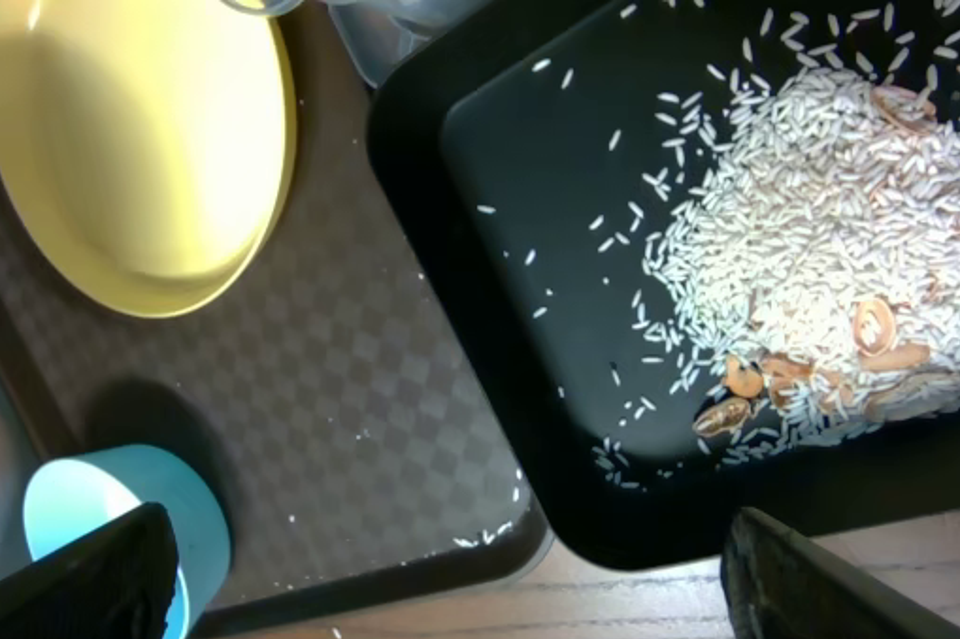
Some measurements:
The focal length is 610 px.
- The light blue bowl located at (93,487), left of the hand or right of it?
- left
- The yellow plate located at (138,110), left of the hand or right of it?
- left
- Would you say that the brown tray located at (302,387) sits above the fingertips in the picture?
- yes
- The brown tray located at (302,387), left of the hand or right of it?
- left
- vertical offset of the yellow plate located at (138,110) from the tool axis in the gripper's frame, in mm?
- 49 millimeters up
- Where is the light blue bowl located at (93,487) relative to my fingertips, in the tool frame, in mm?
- 181 millimeters to the left, 131 millimeters down, 181 millimeters forward
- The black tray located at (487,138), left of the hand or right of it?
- right
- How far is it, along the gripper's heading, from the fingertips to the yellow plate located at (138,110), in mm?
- 236 millimeters
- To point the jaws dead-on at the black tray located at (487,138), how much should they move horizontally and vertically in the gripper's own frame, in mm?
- 16 millimeters to the right, 43 millimeters up
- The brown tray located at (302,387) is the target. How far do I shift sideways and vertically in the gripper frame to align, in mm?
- 68 millimeters to the left, 74 millimeters down
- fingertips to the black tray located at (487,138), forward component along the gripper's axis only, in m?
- 0.169 meters
